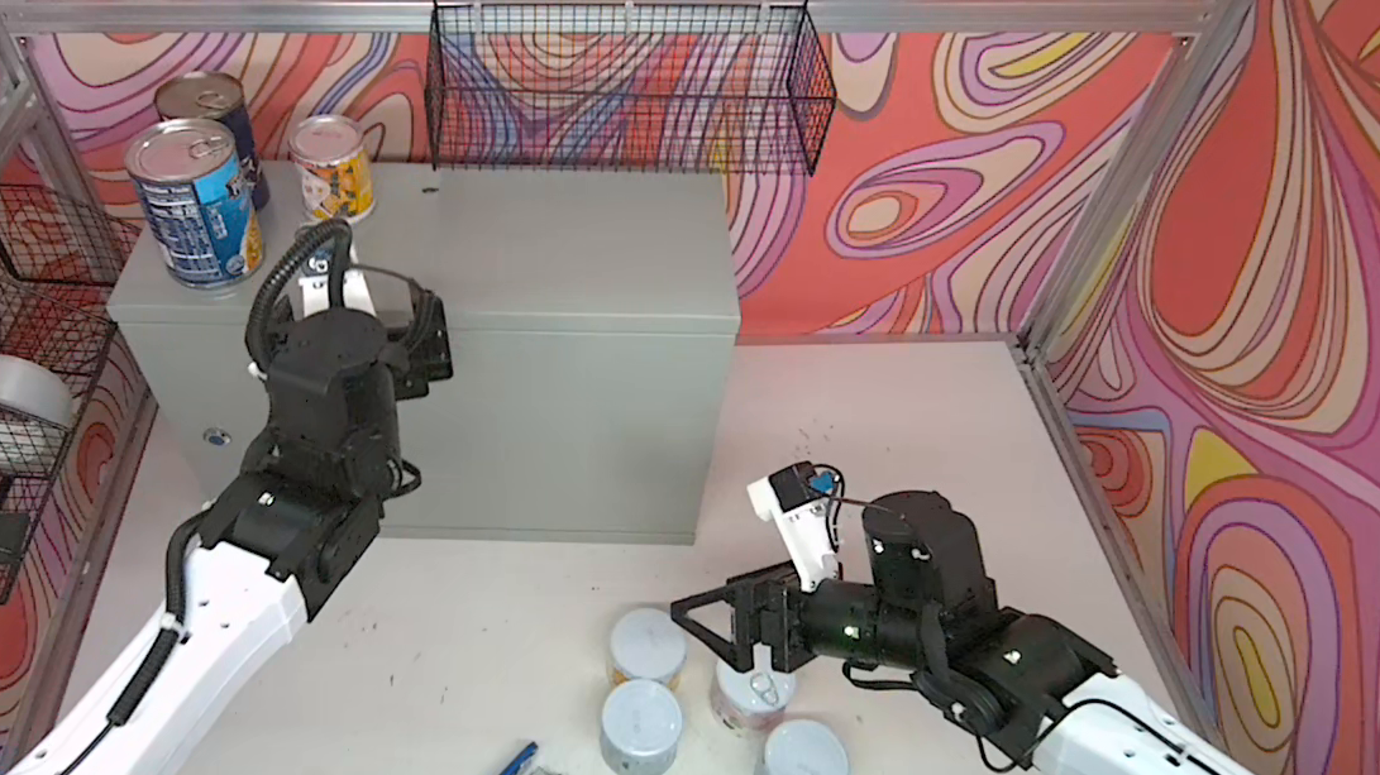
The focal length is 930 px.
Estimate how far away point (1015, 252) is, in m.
1.20
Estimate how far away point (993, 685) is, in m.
0.56
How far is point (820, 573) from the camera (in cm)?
69.2
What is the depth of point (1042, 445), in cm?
114.6
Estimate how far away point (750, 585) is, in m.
0.67
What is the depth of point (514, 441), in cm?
110.1
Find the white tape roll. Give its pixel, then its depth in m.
(1, 403), 0.729 m
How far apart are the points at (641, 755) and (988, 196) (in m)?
0.80
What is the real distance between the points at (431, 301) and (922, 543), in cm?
37.9
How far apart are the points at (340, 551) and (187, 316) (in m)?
0.35
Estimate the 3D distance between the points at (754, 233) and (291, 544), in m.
0.82
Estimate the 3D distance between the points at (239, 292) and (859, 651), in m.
0.58
